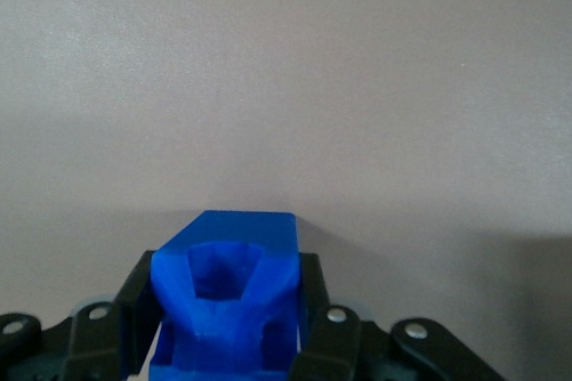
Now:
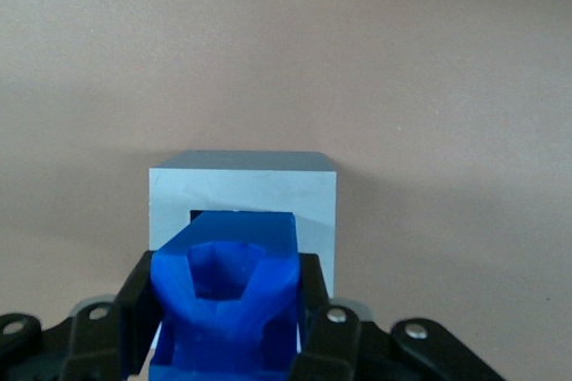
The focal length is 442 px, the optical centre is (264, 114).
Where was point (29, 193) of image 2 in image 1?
[377, 300]
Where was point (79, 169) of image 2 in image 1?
[452, 265]
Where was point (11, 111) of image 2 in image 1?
[353, 182]
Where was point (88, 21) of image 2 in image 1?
[463, 56]
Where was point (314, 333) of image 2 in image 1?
on the gripper
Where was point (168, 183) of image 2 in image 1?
out of view
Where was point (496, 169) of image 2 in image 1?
out of view
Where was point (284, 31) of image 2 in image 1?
out of view
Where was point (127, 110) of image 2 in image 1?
[522, 179]
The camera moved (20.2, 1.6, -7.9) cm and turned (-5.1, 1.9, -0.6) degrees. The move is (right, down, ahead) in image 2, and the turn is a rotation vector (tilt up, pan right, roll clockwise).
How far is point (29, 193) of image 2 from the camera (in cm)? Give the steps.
Same point in image 1: (377, 300)
Lens distortion: small
Without the rotation = (377, 300) rotated by (5.1, -1.9, 0.6) degrees = (356, 255)
Shift in x = 356 - 29 = 327 px
Pixels from centre = 356 - 264 = 92 px
Depth = (focal length × move right - pixels from centre × move ahead) / shift = (442 × 20.2 - 92 × (-7.9)) / 327 = (8928.4 - (-726.8)) / 327 = 9655.2 / 327 = 29.5 cm
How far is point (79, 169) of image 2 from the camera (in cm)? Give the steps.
Same point in image 1: (452, 265)
Lens distortion: small
Without the rotation = (452, 265) rotated by (5.1, -1.9, 0.6) degrees = (429, 222)
Shift in x = 429 - 79 = 350 px
Pixels from centre = 429 - 264 = 165 px
Depth = (focal length × move right - pixels from centre × move ahead) / shift = (442 × 20.2 - 165 × (-7.9)) / 350 = (8928.4 - (-1303.5)) / 350 = 10231.9 / 350 = 29.2 cm
